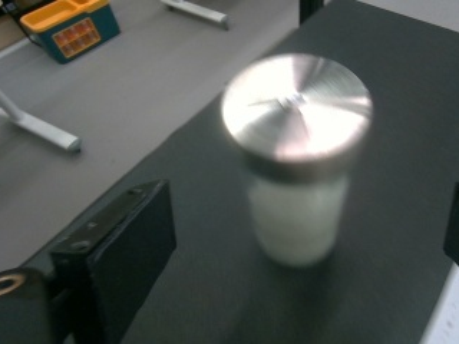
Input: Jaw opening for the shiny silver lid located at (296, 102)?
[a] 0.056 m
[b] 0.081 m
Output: [a] 0.056 m
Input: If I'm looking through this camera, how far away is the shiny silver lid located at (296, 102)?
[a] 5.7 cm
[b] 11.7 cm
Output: [b] 11.7 cm
